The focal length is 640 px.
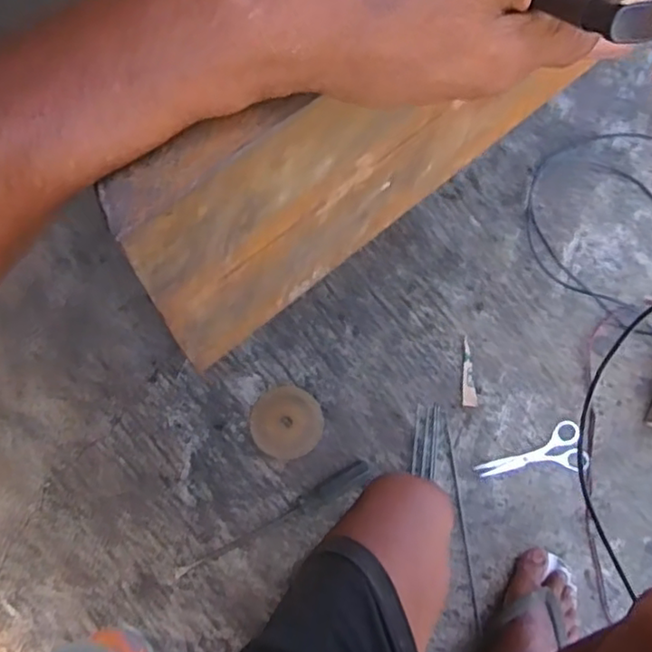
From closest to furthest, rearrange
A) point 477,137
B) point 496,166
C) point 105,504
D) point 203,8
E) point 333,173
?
1. point 203,8
2. point 333,173
3. point 477,137
4. point 105,504
5. point 496,166

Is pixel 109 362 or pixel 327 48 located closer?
pixel 327 48

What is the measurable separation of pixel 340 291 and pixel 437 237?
0.572ft

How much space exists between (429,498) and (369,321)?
0.313 meters

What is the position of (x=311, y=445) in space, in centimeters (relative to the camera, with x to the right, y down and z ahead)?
(-1.9, 16.5, 87.9)

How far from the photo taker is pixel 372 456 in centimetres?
87.6

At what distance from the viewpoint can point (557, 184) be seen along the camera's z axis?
3.337 ft

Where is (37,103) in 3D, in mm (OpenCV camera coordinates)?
(-84, -65, 187)

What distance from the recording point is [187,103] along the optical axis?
0.638ft

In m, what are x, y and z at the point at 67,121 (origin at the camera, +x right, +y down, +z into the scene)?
(-0.076, -0.060, 0.188)

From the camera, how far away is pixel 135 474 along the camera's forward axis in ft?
2.817

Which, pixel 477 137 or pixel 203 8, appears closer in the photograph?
pixel 203 8

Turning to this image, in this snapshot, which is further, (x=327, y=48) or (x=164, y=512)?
(x=164, y=512)

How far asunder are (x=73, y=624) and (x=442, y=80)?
83.0cm

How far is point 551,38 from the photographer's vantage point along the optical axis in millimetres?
205

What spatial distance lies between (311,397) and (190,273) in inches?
25.46

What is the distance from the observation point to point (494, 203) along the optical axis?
39.15 inches

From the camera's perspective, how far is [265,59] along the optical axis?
0.624 feet

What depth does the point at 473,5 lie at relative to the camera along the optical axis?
185mm

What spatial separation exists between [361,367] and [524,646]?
402mm

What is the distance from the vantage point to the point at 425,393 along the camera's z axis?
2.961 ft

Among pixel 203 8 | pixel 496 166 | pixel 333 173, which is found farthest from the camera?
pixel 496 166
